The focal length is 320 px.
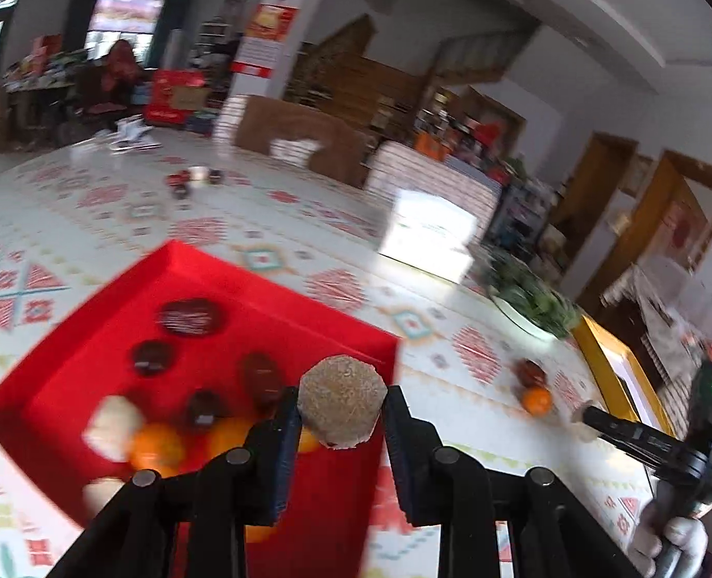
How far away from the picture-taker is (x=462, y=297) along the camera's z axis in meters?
0.473

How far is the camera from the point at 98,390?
0.154 m

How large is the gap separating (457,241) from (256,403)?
397mm

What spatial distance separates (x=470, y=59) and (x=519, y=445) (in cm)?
521.6

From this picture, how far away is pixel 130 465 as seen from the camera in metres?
0.128

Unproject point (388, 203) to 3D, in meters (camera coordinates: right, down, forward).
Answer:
(0.078, -0.202, 0.729)

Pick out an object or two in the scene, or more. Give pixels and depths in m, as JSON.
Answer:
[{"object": "red tray", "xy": [293, 300], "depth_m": 0.270}, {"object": "beige rough chunk", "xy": [342, 408], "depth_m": 0.104}, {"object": "date", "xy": [531, 372], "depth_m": 0.341}]

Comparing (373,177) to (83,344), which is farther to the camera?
(373,177)

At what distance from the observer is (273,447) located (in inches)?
2.99

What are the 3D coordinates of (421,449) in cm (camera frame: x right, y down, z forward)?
(1.8, 4.3, 7.6)

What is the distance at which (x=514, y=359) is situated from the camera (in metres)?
0.390

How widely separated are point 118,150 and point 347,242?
0.527 m

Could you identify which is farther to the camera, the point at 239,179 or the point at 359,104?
the point at 359,104

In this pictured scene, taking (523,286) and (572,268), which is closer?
(523,286)

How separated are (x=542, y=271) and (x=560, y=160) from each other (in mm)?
1884

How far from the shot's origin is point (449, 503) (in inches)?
2.31

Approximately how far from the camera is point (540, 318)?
1.523ft

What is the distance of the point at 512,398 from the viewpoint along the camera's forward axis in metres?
0.319
